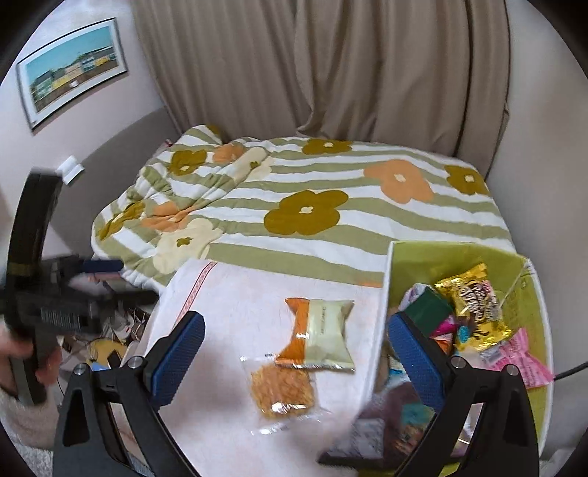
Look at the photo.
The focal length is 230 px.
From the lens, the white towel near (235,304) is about 37.9 centimetres away.
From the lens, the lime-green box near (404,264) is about 27.6 centimetres away.
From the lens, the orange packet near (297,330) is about 28.4 centimetres away.
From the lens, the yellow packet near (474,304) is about 20.8 centimetres away.
